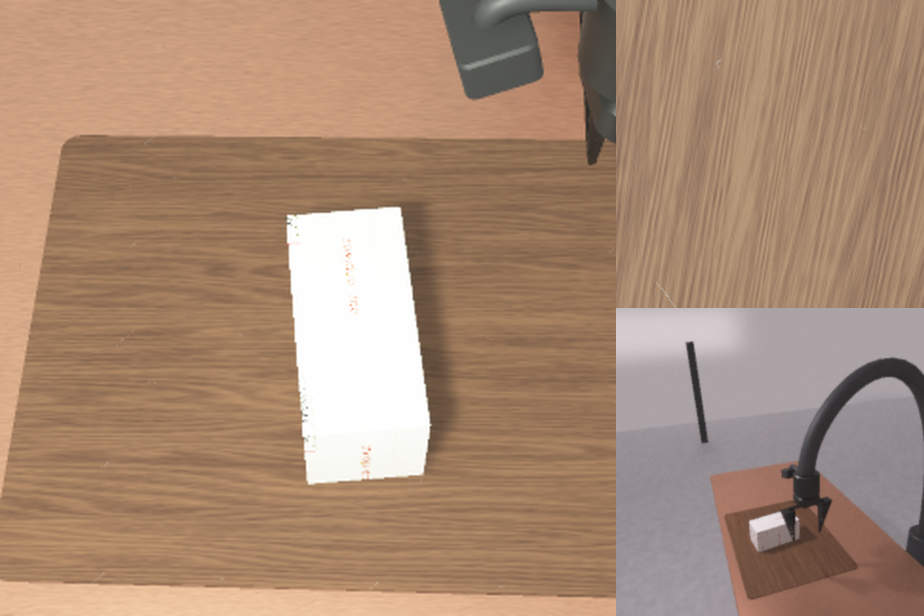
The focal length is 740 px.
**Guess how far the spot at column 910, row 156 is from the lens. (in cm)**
roughly 24.2 centimeters

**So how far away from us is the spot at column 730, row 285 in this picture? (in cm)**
roughly 25.2 centimeters

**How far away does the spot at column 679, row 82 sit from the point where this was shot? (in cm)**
roughly 23.8 centimeters

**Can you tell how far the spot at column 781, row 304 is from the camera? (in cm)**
roughly 25.3 centimeters

